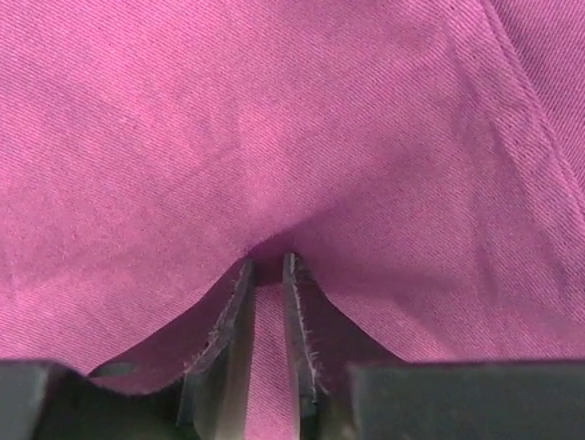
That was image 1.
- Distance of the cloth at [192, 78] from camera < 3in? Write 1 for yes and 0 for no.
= 0
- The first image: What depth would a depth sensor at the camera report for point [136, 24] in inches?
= 5.0
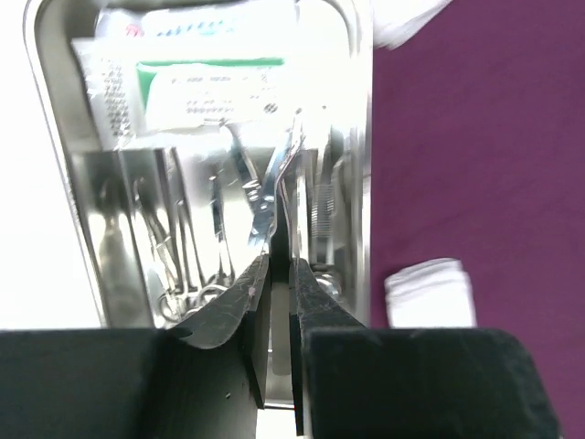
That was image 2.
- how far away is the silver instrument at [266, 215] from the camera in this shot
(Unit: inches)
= 8.5
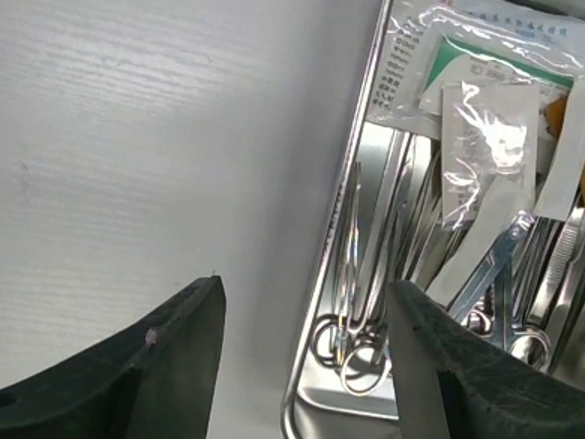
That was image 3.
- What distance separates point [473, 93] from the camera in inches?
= 10.6
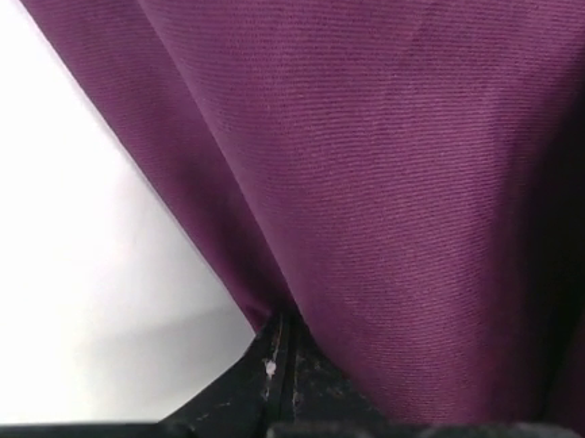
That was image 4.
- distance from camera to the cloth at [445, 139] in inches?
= 5.0
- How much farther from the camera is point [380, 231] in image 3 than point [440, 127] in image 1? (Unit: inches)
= 6.3
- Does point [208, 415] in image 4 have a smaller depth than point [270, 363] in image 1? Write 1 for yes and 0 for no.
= 1
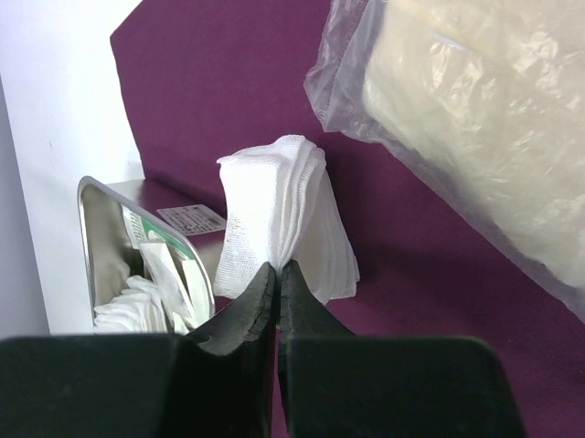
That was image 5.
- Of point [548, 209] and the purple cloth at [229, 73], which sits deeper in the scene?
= purple cloth at [229, 73]
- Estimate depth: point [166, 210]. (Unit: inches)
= 8.0
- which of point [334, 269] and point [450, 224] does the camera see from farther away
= point [334, 269]
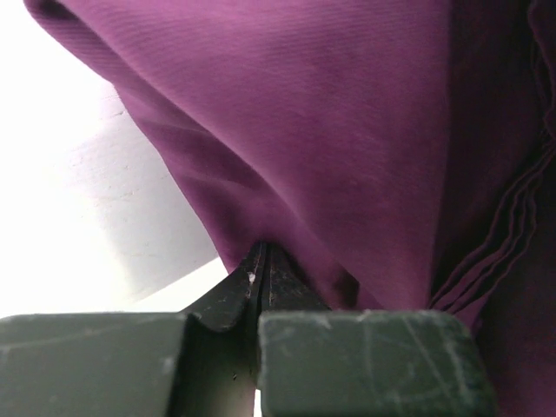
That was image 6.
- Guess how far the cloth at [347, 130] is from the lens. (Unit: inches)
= 3.8
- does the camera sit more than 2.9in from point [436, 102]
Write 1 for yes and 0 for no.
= 1
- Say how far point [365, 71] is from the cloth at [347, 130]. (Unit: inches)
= 0.6
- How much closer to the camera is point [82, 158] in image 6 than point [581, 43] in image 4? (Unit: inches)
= 1.5
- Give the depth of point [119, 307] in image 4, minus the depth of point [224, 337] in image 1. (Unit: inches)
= 1.5
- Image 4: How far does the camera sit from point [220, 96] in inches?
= 4.3
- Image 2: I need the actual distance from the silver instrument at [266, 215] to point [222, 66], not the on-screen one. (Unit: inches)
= 3.4
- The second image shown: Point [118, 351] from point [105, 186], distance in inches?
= 8.3
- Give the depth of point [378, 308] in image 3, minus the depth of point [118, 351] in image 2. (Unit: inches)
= 10.4
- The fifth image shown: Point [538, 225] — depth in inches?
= 3.7
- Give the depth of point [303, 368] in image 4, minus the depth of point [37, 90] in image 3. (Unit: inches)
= -6.5
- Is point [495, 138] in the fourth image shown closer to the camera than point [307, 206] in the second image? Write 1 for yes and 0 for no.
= 1
